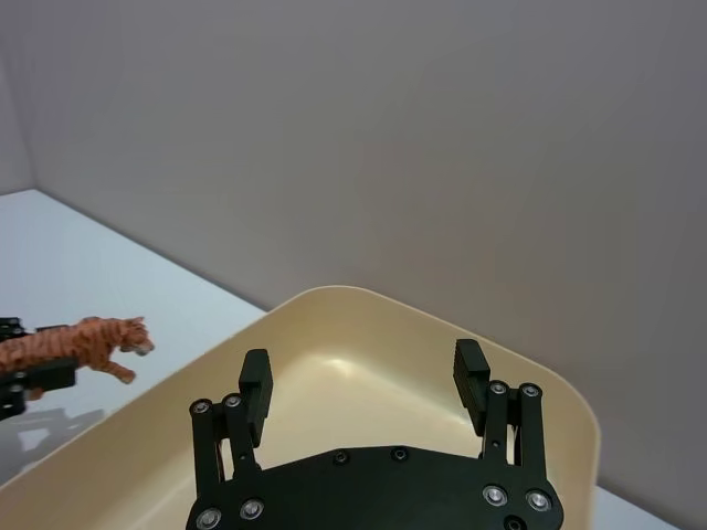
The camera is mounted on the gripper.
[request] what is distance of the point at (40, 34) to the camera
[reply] about 0.508 m
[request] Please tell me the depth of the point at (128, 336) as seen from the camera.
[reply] about 0.290 m
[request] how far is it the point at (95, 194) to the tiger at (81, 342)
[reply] about 0.370 m
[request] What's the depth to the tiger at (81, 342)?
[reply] about 0.275 m
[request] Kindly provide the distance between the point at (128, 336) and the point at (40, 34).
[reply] about 0.445 m
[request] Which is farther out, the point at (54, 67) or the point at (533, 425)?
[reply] the point at (54, 67)
